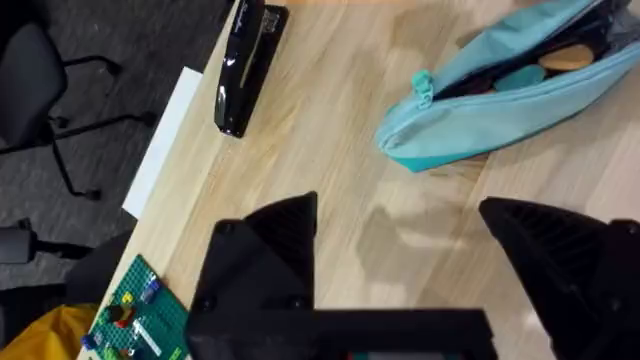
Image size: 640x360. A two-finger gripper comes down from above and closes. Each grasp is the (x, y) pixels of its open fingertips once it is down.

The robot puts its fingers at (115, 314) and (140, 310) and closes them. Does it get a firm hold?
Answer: Yes

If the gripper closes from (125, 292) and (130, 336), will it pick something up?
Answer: Yes

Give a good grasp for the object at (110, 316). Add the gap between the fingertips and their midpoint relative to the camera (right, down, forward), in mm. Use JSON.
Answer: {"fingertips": [[126, 289], [127, 340]], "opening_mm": 71, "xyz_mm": [-273, 188, 525]}

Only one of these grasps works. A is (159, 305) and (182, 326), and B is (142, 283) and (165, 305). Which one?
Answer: B

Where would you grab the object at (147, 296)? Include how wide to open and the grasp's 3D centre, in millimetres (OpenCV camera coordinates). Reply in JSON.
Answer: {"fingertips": [[147, 309], [162, 273]], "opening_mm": 57, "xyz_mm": [-231, 153, 521]}

